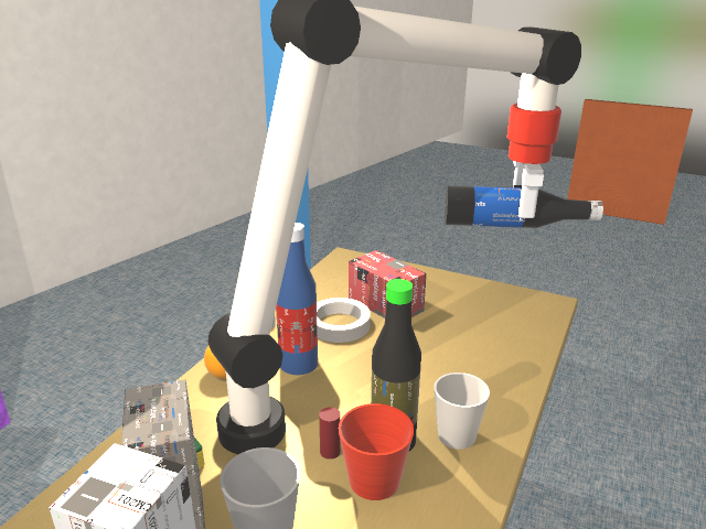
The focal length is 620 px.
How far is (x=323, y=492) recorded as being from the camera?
0.740 metres

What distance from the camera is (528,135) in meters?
0.869

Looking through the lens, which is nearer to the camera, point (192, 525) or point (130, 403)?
point (192, 525)

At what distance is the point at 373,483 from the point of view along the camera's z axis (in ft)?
2.329

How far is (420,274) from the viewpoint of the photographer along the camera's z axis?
42.01 inches

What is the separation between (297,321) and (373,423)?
206 millimetres

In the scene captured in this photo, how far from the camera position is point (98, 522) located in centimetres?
46.1

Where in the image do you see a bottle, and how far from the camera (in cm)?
(506, 207), 92.6 cm

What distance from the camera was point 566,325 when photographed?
107.0 cm

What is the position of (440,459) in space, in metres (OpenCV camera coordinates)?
(0.111, 0.246, 0.789)

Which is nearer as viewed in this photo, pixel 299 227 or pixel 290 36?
pixel 290 36

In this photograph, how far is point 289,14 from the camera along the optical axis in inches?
24.85

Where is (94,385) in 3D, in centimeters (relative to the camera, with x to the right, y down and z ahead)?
(-97.7, 45.6, 235.9)

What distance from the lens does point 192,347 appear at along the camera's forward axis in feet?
8.474

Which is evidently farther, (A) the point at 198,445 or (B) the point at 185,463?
(A) the point at 198,445

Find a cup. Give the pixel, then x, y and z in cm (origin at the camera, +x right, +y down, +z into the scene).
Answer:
(457, 418), at (12.9, 19.0, 77.2)

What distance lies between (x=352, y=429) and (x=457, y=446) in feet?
0.486

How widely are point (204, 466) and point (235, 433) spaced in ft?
0.181

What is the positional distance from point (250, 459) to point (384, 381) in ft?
0.585
